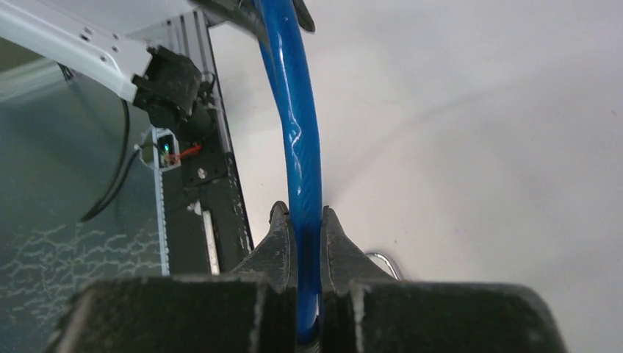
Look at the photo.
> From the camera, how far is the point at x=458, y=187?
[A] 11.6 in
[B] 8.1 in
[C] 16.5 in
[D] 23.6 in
C
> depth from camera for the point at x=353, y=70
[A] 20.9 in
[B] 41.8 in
A
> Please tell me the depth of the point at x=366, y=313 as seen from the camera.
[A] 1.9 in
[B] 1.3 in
B
